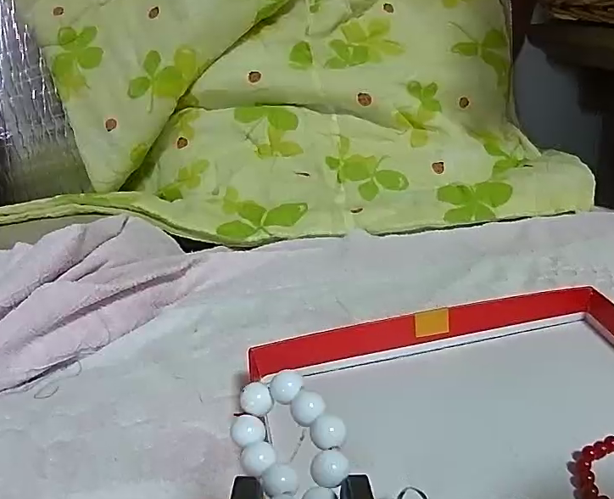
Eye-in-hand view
Operator: Range to point x=153, y=64?
[A] 28.5 in
[B] 18.0 in
[C] 11.3 in
Robot: A
Operator: dist point x=247, y=287 to point x=491, y=384?
[A] 49.9 in
[B] 4.7 in
[C] 10.3 in
[D] 22.7 in
Robot: C
Operator: Quick one: depth of point x=221, y=81?
[A] 29.4 in
[B] 52.0 in
Robot: A
Operator: Which is nearer in depth, point x=506, y=446 or point x=247, y=287?
[A] point x=247, y=287
[B] point x=506, y=446
Robot: B
